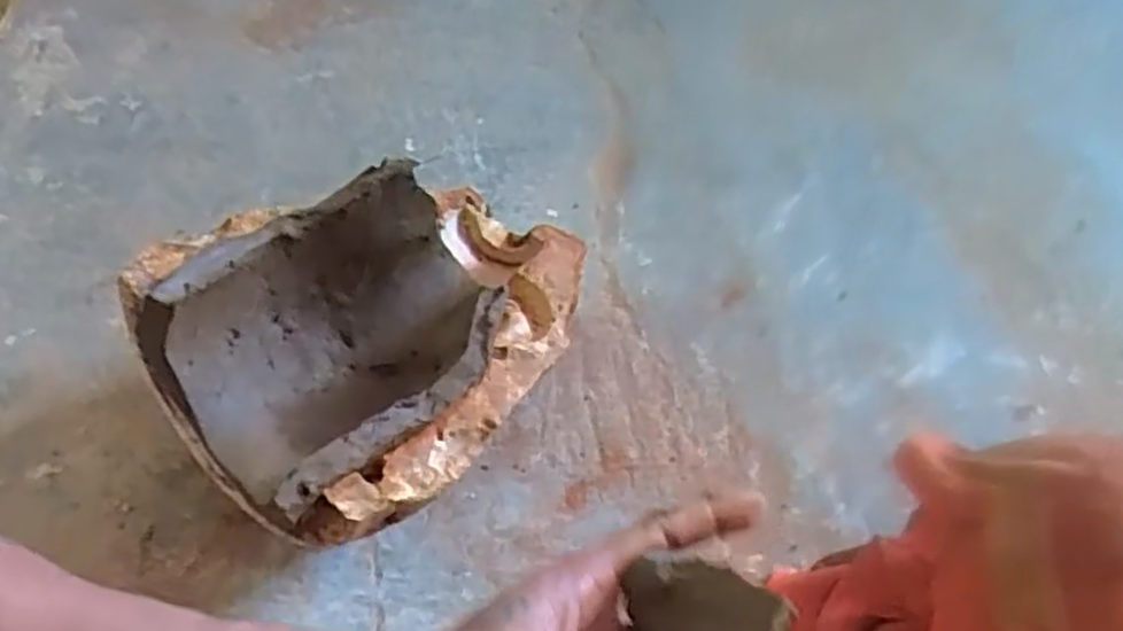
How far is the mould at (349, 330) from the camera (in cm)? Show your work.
Opposite edges: (158, 401), (585, 245)
True size ~ 25.7 cm
Size in the image = sqrt((585 - 158)**2 + (401 - 245)**2) = 455 px
Focal length ~ 860 px
Depth = focal length * true size / size in the image = 860 * 25.7 / 455 = 48.6 cm
